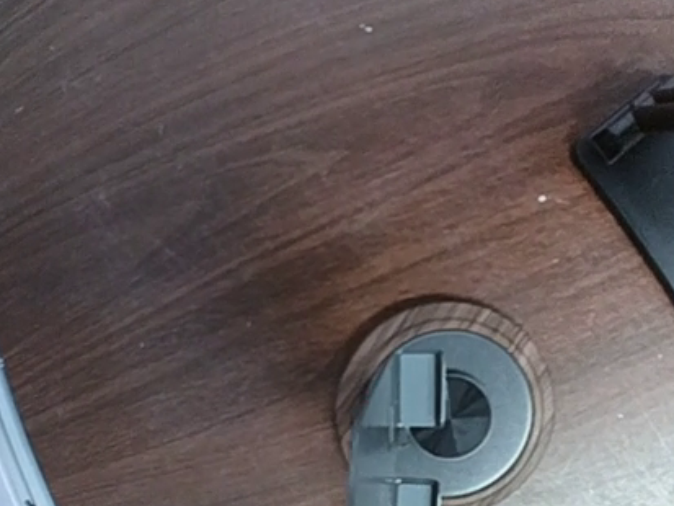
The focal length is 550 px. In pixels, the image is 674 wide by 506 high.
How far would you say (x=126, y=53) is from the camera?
25.3 centimetres

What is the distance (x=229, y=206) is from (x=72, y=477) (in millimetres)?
157

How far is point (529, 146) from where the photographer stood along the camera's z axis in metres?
0.23

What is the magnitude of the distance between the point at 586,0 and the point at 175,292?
241 mm

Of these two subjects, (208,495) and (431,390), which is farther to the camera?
(208,495)

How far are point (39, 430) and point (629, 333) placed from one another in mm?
289

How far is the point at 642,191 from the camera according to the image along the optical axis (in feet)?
0.71

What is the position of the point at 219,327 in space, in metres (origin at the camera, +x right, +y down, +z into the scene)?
(-0.052, 0.032, 0.237)

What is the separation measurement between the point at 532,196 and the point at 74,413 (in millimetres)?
238

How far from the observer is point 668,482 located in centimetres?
21.2

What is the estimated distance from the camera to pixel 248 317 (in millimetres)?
236

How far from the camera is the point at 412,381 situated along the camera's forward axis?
16.6cm

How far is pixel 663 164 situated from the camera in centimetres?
21.7

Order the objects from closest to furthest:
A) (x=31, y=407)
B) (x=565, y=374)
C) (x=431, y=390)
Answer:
(x=431, y=390) < (x=565, y=374) < (x=31, y=407)

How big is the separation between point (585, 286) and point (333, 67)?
0.486ft

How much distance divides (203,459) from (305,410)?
0.05m

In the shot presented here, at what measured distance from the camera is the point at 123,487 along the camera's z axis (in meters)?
0.24

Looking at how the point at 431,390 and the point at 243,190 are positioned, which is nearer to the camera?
the point at 431,390

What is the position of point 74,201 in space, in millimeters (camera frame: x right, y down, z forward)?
(-129, -27, 249)

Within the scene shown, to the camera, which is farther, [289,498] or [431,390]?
[289,498]

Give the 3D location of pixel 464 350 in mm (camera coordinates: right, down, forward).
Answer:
(53, 40, 220)

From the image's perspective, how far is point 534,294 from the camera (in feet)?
0.74

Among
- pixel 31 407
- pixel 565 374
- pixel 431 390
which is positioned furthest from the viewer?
pixel 31 407
